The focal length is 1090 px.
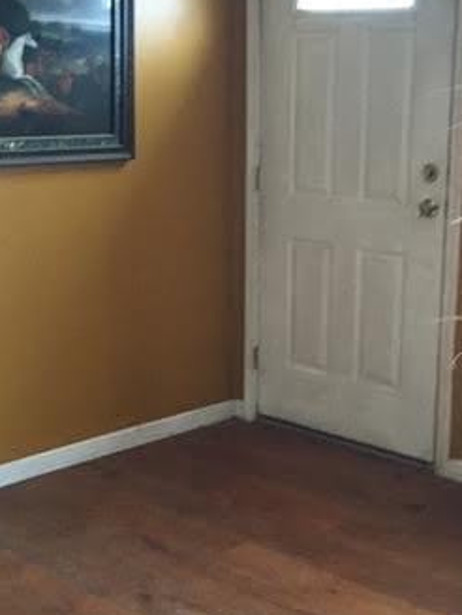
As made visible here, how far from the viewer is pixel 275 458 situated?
13.4 ft

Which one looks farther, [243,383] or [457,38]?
[243,383]

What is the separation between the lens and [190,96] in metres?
4.18

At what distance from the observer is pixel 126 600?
3.00 meters

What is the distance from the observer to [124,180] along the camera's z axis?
3996 millimetres

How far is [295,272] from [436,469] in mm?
939

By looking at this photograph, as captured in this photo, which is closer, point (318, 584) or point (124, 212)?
point (318, 584)

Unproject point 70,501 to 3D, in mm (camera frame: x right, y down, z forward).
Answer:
(-541, 655, 3669)

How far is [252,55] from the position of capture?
4225 millimetres

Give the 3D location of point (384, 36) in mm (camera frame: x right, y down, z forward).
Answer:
(533, -943, 3829)

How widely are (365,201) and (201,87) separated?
788 mm

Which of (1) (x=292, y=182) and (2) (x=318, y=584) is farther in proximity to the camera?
(1) (x=292, y=182)

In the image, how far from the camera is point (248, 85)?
4.26 m

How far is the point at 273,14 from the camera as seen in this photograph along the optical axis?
4143 mm

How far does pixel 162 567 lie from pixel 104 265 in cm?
123

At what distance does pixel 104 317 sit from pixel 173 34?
108 centimetres

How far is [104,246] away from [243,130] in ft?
2.55

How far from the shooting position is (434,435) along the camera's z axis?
12.9 feet

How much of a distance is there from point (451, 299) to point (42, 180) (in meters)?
1.46

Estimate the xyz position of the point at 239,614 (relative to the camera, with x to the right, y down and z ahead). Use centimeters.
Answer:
(2, 83, 293)

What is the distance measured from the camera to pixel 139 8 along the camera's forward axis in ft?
12.8

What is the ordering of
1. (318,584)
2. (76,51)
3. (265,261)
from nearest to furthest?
(318,584) → (76,51) → (265,261)

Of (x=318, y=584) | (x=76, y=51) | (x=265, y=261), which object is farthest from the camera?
(x=265, y=261)
